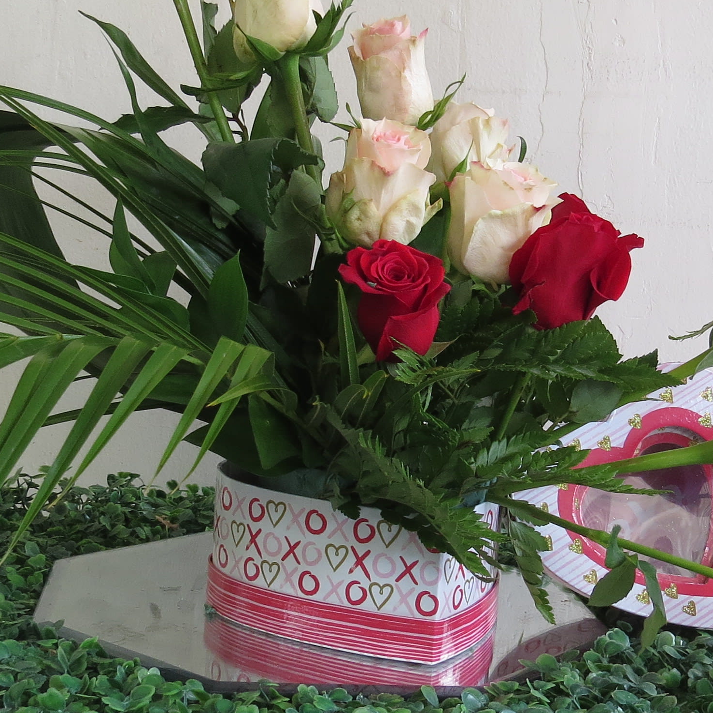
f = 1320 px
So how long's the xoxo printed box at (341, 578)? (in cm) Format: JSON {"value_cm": 16.0}
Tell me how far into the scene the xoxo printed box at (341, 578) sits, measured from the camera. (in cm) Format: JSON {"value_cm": 71.3}
